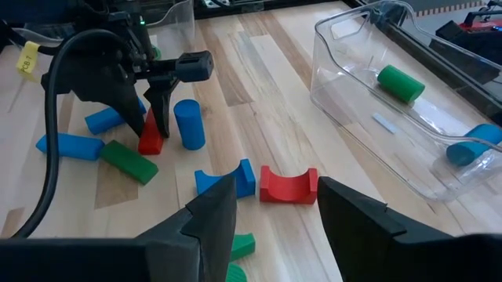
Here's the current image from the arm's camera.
true length of the blue cylinder at column 187, row 108 (m) ... 0.064
the blue cylinder at column 187, row 108 aperture needed (m) ... 0.028
the arched blue block at column 243, row 173 depth from viewpoint (m) ... 0.274
